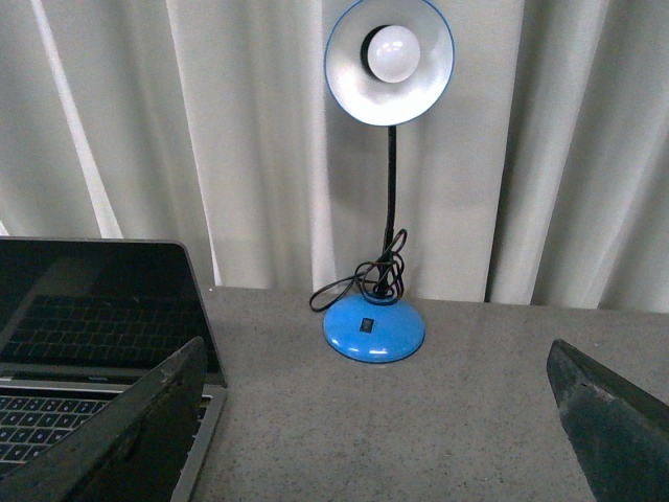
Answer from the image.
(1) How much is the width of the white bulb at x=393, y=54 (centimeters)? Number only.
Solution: 4.6
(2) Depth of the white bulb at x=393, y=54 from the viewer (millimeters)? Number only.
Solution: 371
